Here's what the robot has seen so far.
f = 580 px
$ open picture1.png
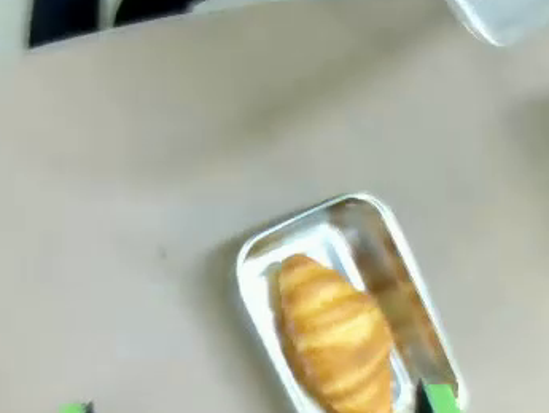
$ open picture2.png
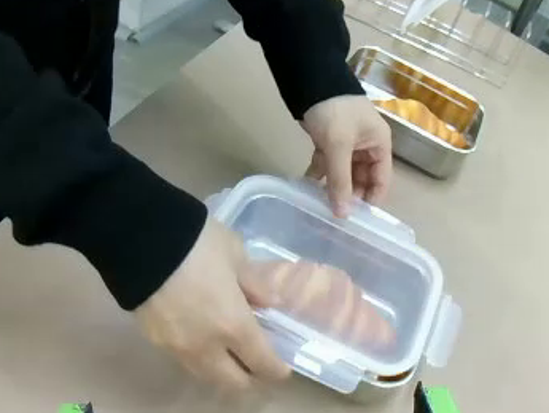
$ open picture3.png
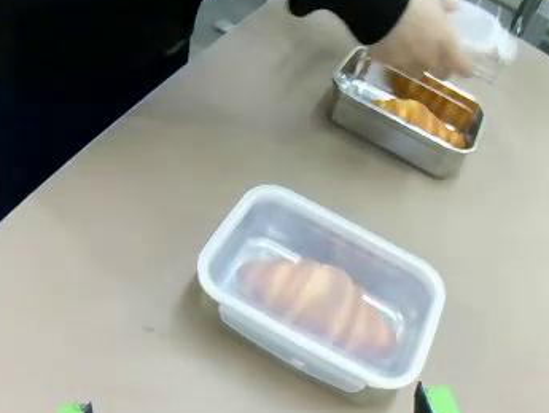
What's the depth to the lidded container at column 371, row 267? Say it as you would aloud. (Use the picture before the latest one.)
forty-nine centimetres

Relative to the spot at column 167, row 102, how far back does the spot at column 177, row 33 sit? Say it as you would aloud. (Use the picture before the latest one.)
one hundred seventy-six centimetres

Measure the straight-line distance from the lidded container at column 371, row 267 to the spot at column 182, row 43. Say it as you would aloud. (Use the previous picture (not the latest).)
two hundred five centimetres

